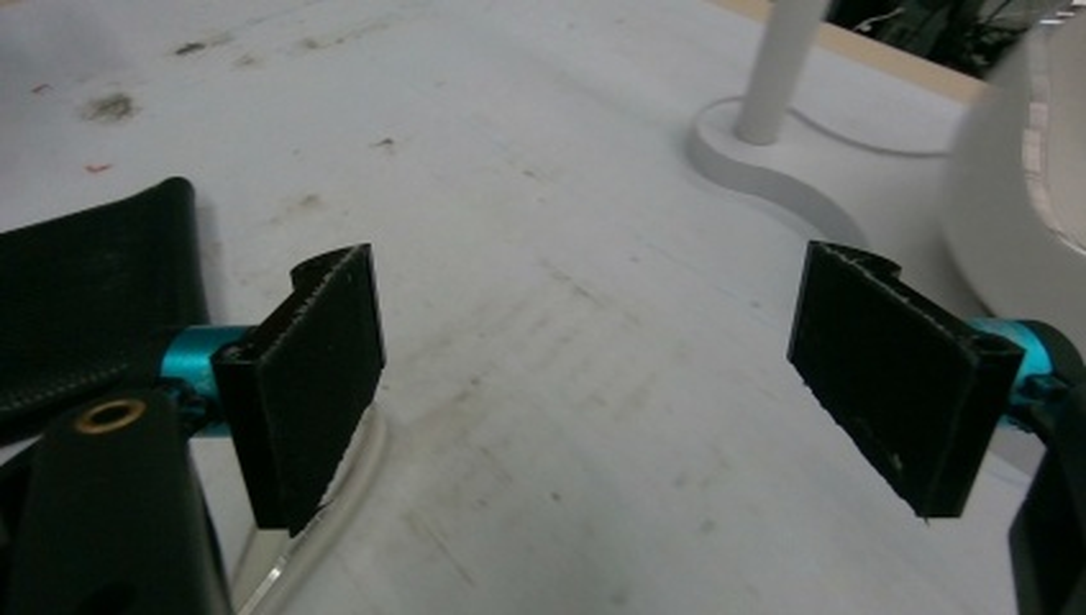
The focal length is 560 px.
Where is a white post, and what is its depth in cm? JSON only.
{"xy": [782, 67], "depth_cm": 22.6}
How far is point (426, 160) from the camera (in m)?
0.267
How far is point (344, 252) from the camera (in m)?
0.101
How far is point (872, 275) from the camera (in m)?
0.089
